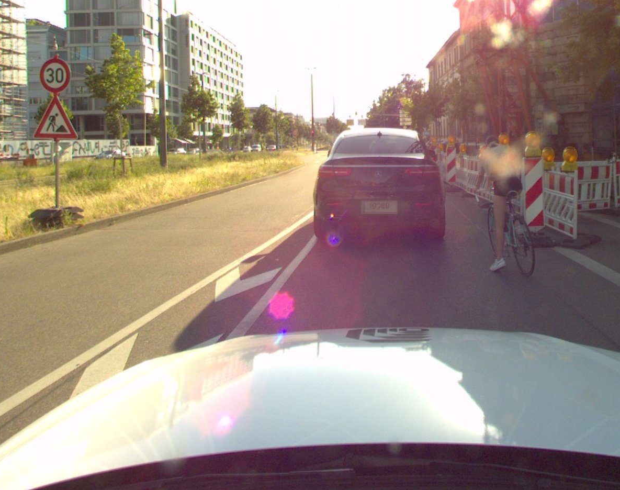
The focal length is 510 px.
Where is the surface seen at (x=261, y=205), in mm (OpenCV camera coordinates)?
(-1060, -961, 12273)

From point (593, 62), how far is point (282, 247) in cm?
891

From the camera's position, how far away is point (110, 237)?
8.87m

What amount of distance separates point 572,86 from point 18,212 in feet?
48.9

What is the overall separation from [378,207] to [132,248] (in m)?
3.59

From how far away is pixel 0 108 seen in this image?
66.4 m

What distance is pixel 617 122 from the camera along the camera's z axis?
50.3 feet

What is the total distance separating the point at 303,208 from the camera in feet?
37.9

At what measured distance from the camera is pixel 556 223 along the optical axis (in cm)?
757

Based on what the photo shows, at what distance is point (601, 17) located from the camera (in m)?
9.94

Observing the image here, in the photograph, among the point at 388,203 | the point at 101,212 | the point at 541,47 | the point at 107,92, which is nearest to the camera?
the point at 388,203

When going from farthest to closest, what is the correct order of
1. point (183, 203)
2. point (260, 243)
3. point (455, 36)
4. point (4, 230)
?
1. point (455, 36)
2. point (183, 203)
3. point (4, 230)
4. point (260, 243)

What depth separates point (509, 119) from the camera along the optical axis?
14.8 meters

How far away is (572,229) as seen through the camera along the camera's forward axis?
321 inches

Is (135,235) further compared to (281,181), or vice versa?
(281,181)

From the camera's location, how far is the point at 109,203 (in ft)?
38.7

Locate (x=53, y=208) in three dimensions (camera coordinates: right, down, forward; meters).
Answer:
(-5.33, -0.88, 11.71)

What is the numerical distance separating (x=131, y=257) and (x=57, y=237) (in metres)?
2.48

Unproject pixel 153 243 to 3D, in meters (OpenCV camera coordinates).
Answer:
(-2.27, -0.09, 8.15)

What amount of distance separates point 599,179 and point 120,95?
740 inches

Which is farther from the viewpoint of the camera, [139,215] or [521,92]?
[521,92]

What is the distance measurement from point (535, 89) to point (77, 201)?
13605 millimetres
